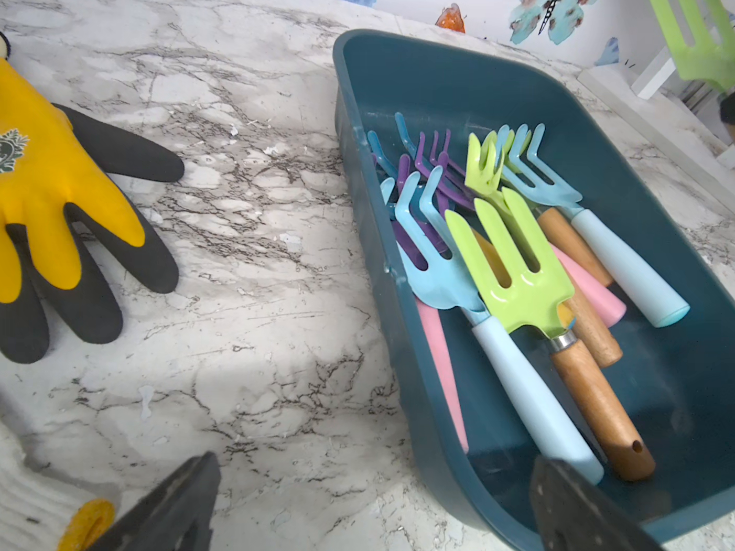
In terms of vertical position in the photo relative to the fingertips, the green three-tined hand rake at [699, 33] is further up.
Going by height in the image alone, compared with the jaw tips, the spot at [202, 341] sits higher.
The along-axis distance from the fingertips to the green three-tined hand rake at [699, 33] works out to 25.6 cm.
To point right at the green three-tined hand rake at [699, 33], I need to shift 25.0 cm right and 12.0 cm up.
